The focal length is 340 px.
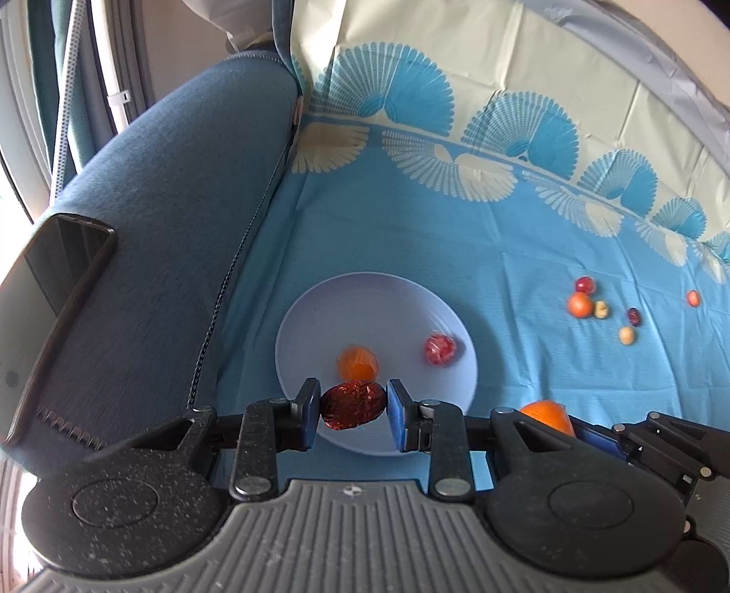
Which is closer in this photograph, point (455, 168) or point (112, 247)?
point (112, 247)

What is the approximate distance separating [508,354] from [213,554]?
1.271 feet

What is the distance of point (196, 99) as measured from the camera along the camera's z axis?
1.103 ft

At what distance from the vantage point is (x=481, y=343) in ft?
1.23

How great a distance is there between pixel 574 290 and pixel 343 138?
0.47m

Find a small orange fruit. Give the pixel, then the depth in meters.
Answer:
(357,361), 0.301 meters

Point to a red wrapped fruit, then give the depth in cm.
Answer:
[440, 348], 33.3 cm

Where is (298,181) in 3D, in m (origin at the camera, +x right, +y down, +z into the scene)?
(-0.090, -0.193, 0.504)

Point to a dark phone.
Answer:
[59,319]

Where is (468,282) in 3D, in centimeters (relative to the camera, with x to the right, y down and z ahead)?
(14.9, -3.0, 43.0)

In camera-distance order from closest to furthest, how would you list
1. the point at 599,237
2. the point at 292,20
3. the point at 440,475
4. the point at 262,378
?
the point at 440,475 < the point at 262,378 < the point at 292,20 < the point at 599,237

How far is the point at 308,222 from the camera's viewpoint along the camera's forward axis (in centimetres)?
44.8

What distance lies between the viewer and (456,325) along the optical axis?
14.07 inches

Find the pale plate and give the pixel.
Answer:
[365, 296]

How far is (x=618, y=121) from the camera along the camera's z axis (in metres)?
0.49

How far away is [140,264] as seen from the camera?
20.8cm

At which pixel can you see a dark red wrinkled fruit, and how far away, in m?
(352,406), 0.134 m

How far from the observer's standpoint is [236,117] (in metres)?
0.36

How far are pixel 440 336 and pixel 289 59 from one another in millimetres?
536

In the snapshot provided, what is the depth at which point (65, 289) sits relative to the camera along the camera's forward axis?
0.16 m

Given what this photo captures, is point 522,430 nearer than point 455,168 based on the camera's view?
Yes

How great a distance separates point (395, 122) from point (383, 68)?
0.360 feet
